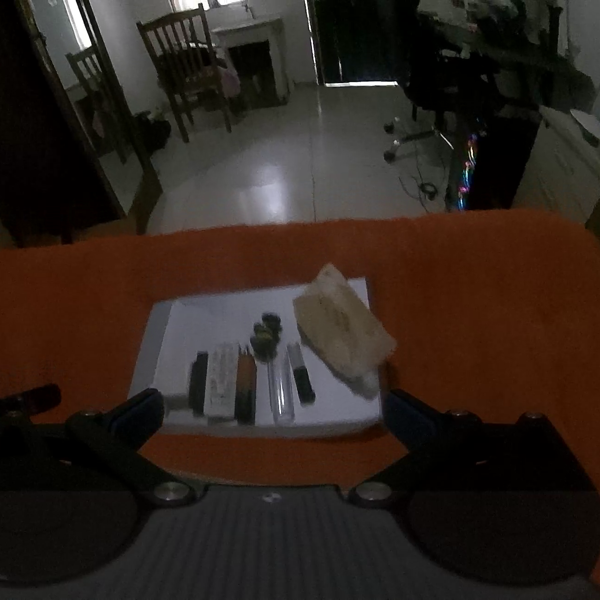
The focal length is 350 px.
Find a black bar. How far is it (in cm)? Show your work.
Pixel: (196, 383)
Edges: (195, 416), (199, 351)
Span in the image = sqrt((199 - 195)^2 + (416 - 351)^2) = 65 px
True span: about 9.9 cm
Distance from the camera = focal length * true span / span in the image = 350 * 9.9 / 65 = 53.3 cm
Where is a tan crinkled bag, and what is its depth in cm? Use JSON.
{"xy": [341, 335], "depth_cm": 45.0}
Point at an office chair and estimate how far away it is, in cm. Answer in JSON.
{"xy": [427, 92], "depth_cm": 114.2}
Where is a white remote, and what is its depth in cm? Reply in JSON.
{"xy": [220, 373], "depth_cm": 49.5}
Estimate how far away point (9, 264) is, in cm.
82.8
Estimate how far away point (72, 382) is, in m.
0.556
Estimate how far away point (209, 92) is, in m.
2.237
